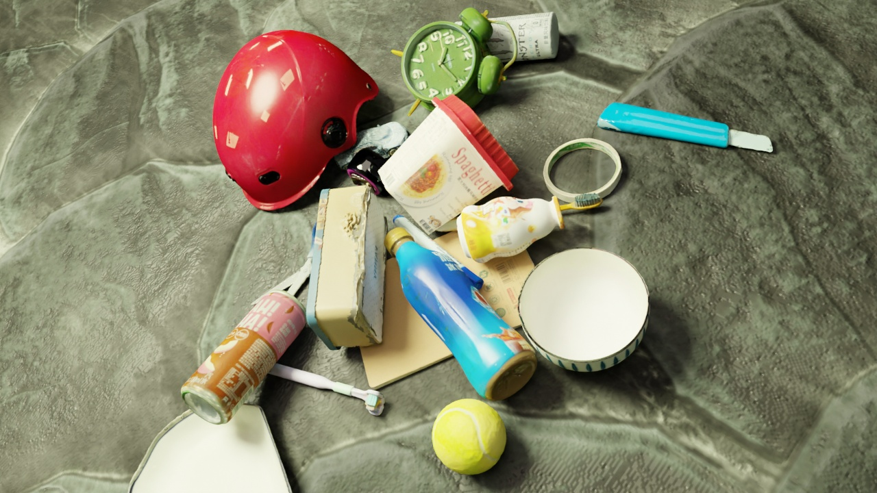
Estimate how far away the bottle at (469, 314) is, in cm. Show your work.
Edge pixels: (395, 227), (519, 390)
Actual size across the line of sight ≈ 20.6 cm
Size in the image = √((519 - 395)² + (390 - 227)²) = 205 px
Focal length ≈ 630 px
Distance from the camera = focal length · actual size / size in the image = 630 · 20.6 / 205 = 63.3 cm
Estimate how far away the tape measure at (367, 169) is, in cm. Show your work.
Edge pixels: (374, 151), (374, 193)
Actual size across the line of sight ≈ 5.3 cm
Size in the image = 193 - 151 = 42 px
Distance from the camera = focal length · actual size / size in the image = 630 · 5.3 / 42 = 79.5 cm
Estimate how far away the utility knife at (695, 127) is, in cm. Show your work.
Edge pixels: (600, 114), (771, 142)
Actual size across the line of sight ≈ 19.4 cm
Size in the image = √((771 - 600)² + (142 - 114)²) = 173 px
Distance from the camera = focal length · actual size / size in the image = 630 · 19.4 / 173 = 70.6 cm
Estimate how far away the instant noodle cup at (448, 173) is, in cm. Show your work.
Edge pixels: (435, 97), (509, 190)
Actual size across the line of sight ≈ 13.4 cm
Size in the image = √((509 - 435)² + (190 - 97)²) = 119 px
Distance from the camera = focal length · actual size / size in the image = 630 · 13.4 / 119 = 70.9 cm
